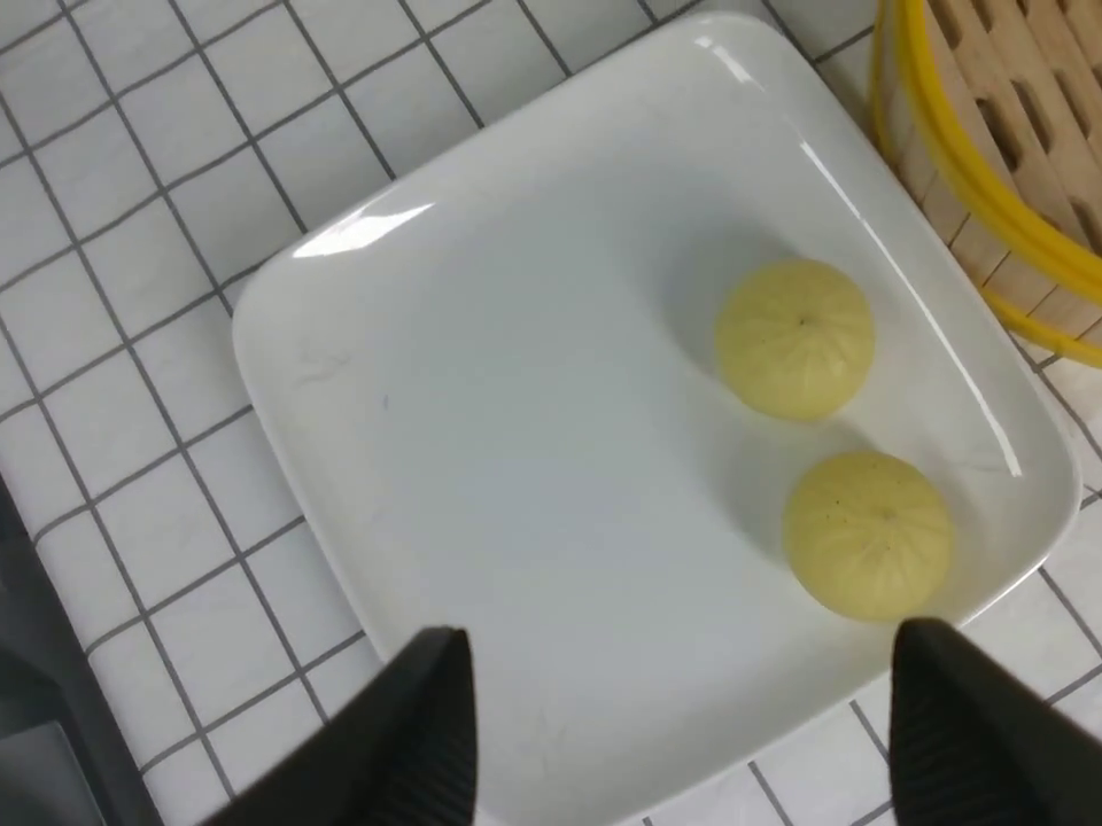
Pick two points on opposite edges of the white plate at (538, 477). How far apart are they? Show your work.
Real span ≈ 24.4 cm
Edges: (352, 600), (944, 249)
Span in the image = √((944 − 352)² + (600 − 249)²) = 688 px
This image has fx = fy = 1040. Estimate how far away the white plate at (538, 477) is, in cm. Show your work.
Depth = focal length × real span ÷ span in the image = 1040 × 24.4 ÷ 688 = 36.9 cm
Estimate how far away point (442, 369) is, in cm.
39.7
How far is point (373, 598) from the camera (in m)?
0.373
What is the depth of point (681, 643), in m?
0.366
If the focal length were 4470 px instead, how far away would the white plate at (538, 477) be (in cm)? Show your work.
Depth = focal length × real span ÷ span in the image = 4470 × 24.4 ÷ 688 = 158.5 cm
